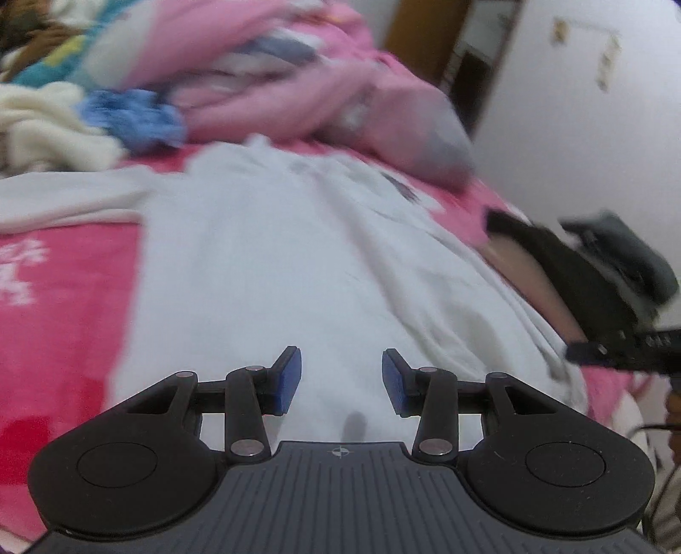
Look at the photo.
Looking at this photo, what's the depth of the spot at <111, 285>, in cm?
Depth: 19.9 cm.
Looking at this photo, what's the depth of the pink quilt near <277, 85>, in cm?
Depth: 55.6 cm.
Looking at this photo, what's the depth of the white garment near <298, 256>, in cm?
Depth: 30.3 cm.
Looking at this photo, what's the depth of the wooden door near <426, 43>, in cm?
Depth: 195.0 cm.
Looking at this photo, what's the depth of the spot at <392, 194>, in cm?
Depth: 50.0 cm.
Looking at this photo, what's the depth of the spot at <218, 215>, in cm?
Depth: 30.6 cm.
